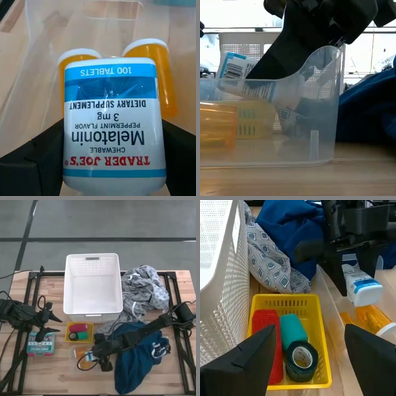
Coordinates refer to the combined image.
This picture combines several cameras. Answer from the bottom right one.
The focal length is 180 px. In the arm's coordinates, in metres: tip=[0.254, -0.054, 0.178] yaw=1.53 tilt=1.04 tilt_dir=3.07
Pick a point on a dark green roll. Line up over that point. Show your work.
Dark green roll: at (301, 359)
Spot straight below the gripper: (298, 388)
Error right in the picture ≈ 0.005 m
Error up in the picture ≈ 0.041 m
Picture right, in the arm's axes = (cos(yaw), sin(yaw)) = (cos(1.53), sin(1.53)) = (0.041, 0.999)
Picture up, in the arm's axes = (-sin(yaw), cos(yaw)) = (-0.999, 0.041)
Move = error right × picture right + error up × picture up = 0.005 × (0.041, 0.999) + 0.041 × (-0.999, 0.041) = (-0.041, 0.007) m
Target = tip + move = (0.254, -0.054) + (-0.041, 0.007) = (0.213, -0.047) m
Distance to move = √((-0.041)² + 0.007²) = 0.042 m
Lined up to begin with (within 0.02 m)? 0.042 ≥ 0.02, so no
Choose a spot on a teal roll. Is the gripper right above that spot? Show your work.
Teal roll: at (292, 327)
Spot straight below the gripper: (298, 388)
Error right in the picture ≈ -0.008 m
Error up in the picture ≈ 0.092 m
Picture right, in the arm's axes = (cos(yaw), sin(yaw)) = (cos(1.53), sin(1.53)) = (0.041, 0.999)
Picture up, in the arm's axes = (-sin(yaw), cos(yaw)) = (-0.999, 0.041)
Move = error right × picture right + error up × picture up = -0.008 × (0.041, 0.999) + 0.092 × (-0.999, 0.041) = (-0.092, -0.004) m
Target = tip + move = (0.254, -0.054) + (-0.092, -0.004) = (0.162, -0.058) m
Distance to move = √((-0.092)² + (-0.004)²) = 0.092 m
Lined up (within 0.02 m)? 0.092 ≥ 0.02, so no
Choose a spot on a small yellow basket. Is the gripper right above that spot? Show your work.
Small yellow basket: at (322, 336)
Spot straight below the gripper: (298, 388)
Error right in the picture ≈ 0.035 m
Error up in the picture ≈ 0.068 m
Picture right, in the arm's axes = (cos(yaw), sin(yaw)) = (cos(1.53), sin(1.53)) = (0.041, 0.999)
Picture up, in the arm's axes = (-sin(yaw), cos(yaw)) = (-0.999, 0.041)
Move = error right × picture right + error up × picture up = 0.035 × (0.041, 0.999) + 0.068 × (-0.999, 0.041) = (-0.066, 0.038) m
Target = tip + move = (0.254, -0.054) + (-0.066, 0.038) = (0.188, -0.016) m
Distance to move = √((-0.066)² + 0.038²) = 0.076 m
Lined up (within 0.02 m)? 0.076 ≥ 0.02, so no
